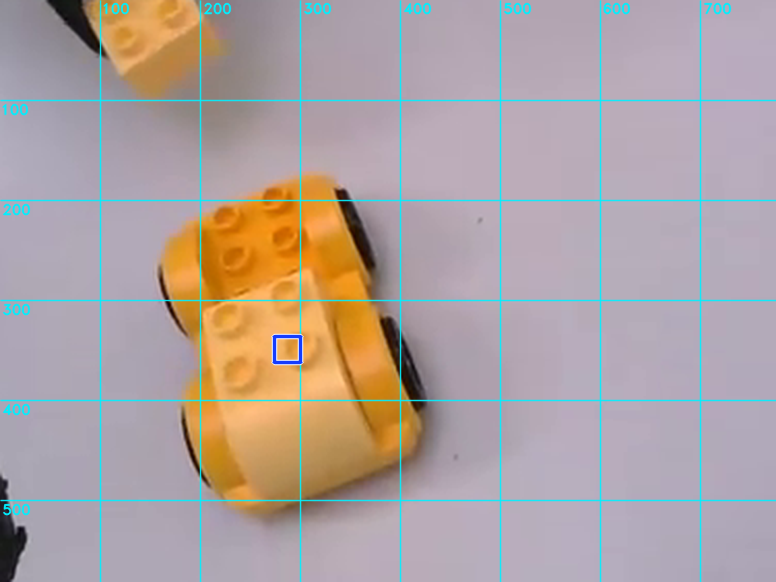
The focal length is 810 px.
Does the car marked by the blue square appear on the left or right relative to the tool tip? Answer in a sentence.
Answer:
To center on the car marked by the blue square, the arm must translate left.
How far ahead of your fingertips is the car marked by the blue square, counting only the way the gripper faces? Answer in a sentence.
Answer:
In the pointing direction, the distance still to close between the jaws and the car marked by the blue square is 93 millimeters.
